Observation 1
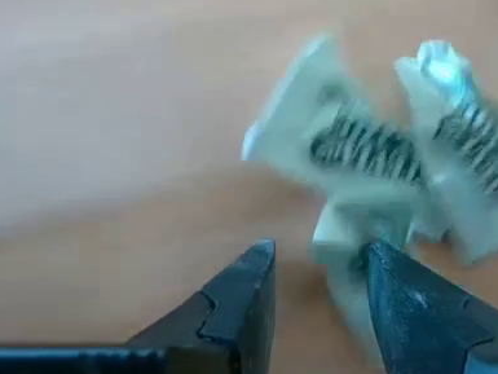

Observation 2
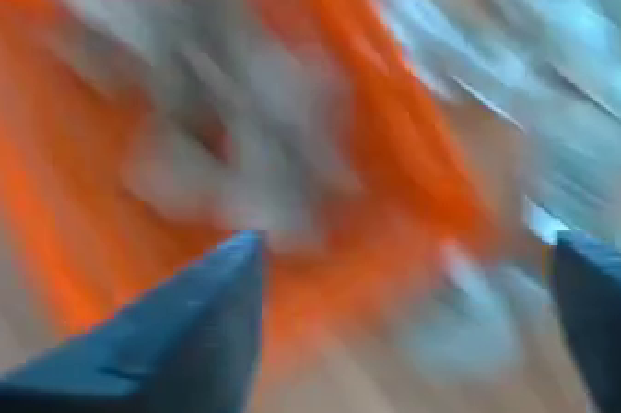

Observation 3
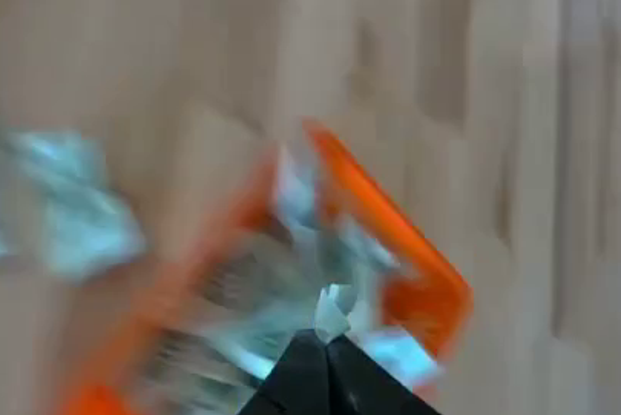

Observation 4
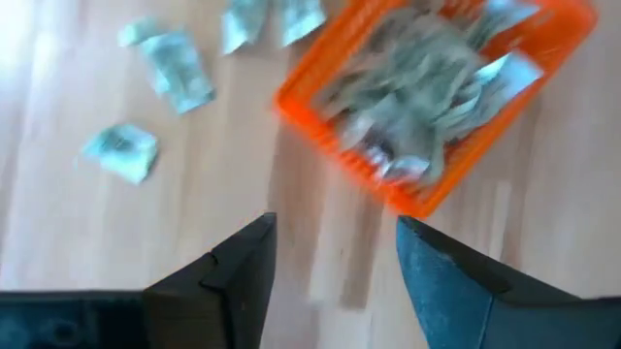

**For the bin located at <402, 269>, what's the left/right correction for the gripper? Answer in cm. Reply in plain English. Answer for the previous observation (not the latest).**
4.8 cm right to line up with the bin located at <402, 269>.

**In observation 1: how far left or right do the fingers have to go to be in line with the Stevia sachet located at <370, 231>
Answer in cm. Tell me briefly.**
Best guess: 1.2 cm right.

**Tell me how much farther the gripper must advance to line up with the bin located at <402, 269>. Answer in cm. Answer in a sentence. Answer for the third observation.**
It's 13.0 cm.

